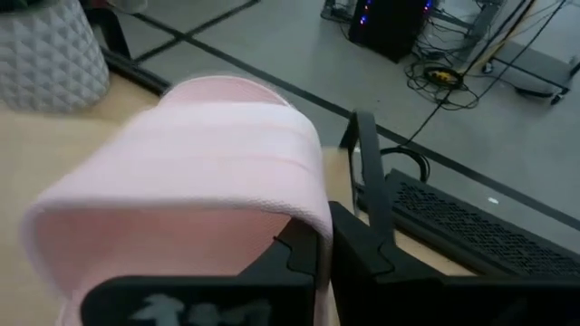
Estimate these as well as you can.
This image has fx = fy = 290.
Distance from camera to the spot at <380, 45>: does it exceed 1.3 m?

yes

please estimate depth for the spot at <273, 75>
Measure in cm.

about 190.4 cm

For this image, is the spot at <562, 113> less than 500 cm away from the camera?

yes

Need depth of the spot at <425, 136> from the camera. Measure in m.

about 1.698 m

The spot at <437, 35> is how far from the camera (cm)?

about 220.4 cm

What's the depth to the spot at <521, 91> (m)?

about 2.062 m

